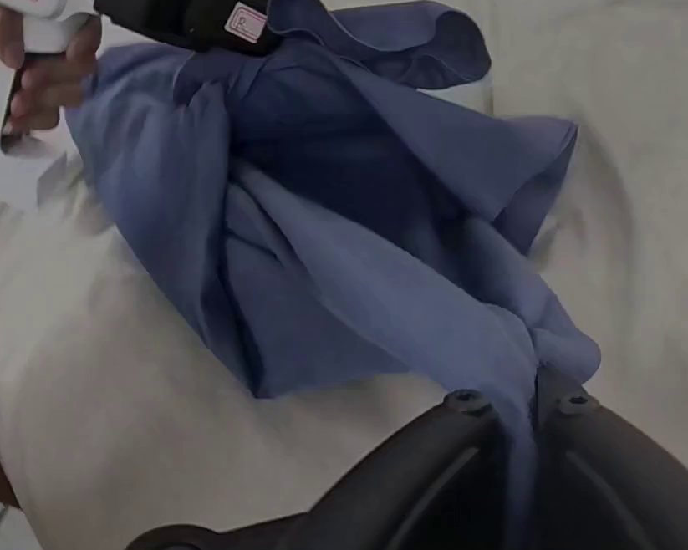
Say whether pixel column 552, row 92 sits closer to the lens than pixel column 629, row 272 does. No.
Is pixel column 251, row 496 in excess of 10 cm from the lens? Yes.
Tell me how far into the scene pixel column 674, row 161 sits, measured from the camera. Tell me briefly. Maybe 23.8 cm.
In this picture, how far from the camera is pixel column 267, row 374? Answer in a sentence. I'd estimate 21.0 cm.
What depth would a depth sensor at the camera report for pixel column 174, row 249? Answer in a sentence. I'd estimate 22.3 cm.
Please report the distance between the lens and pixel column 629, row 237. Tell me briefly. Depth: 22.0 cm.
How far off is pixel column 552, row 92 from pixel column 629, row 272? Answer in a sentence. The distance is about 17.0 cm.
